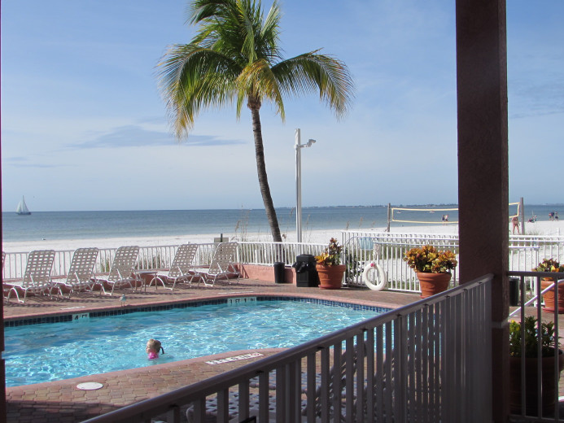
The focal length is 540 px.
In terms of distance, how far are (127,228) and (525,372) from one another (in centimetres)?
5412

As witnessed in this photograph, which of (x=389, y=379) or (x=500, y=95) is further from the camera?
(x=500, y=95)

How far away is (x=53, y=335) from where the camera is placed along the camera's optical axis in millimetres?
8947

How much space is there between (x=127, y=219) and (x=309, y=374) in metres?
71.3

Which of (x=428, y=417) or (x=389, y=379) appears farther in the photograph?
(x=428, y=417)

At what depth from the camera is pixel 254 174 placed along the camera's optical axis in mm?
49032

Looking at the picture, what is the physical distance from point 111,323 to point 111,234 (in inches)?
1611

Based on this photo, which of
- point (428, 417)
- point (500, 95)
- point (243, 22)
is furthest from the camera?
point (243, 22)

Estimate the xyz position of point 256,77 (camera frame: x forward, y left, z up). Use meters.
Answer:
(13.08, 0.61, 3.22)

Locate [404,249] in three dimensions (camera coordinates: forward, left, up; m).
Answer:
(12.37, -2.77, -0.86)

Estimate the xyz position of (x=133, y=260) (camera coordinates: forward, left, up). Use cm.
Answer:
(1232, 339, -112)

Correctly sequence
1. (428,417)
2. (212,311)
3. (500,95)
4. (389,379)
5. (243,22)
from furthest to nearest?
(243,22), (212,311), (500,95), (428,417), (389,379)

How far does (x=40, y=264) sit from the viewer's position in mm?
11079

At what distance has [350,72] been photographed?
1386 cm

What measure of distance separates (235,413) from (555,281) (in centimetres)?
262

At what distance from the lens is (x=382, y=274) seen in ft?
38.3

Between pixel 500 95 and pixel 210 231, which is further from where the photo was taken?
pixel 210 231

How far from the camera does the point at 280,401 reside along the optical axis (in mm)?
1581

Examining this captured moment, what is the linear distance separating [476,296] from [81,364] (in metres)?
5.91

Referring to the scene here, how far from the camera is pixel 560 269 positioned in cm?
782

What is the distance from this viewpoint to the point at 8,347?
27.0 ft

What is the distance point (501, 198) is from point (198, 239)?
37445 mm

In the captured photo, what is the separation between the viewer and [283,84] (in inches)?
557
